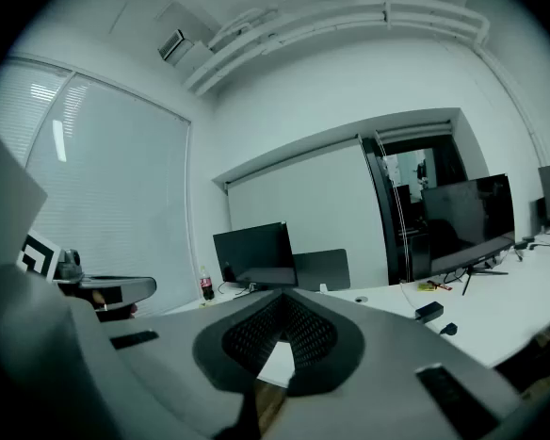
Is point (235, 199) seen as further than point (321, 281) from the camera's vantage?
Yes

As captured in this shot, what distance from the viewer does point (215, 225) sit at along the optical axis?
1.314 m

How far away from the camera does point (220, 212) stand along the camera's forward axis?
4.596 ft

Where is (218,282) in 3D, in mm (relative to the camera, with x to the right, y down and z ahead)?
(-518, 557, 1189)

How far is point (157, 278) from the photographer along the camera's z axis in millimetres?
827

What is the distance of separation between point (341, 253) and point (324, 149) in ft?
2.552

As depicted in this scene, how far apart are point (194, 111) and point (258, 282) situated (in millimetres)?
1903

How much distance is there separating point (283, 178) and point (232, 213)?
638 mm

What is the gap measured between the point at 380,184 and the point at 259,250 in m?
0.943

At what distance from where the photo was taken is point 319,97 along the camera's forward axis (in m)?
0.876

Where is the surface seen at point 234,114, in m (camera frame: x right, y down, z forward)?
(-0.447, -1.144, 1.332)

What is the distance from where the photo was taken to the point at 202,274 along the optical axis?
97.1cm

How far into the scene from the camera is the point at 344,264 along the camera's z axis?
0.712 m

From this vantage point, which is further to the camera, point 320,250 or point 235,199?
point 235,199

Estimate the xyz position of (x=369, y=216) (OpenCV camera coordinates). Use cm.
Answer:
(62.3, -2.6, 83.1)

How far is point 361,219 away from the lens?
2.813ft

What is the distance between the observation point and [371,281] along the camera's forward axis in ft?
2.628

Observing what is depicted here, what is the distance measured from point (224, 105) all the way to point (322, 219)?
5.899 ft

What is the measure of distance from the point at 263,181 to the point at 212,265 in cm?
87.3

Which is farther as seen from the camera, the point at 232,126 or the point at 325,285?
the point at 232,126

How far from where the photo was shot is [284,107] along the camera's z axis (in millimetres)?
1023

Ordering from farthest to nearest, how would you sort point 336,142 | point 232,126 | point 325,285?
point 232,126 > point 336,142 > point 325,285

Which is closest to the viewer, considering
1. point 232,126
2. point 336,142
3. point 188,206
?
point 336,142
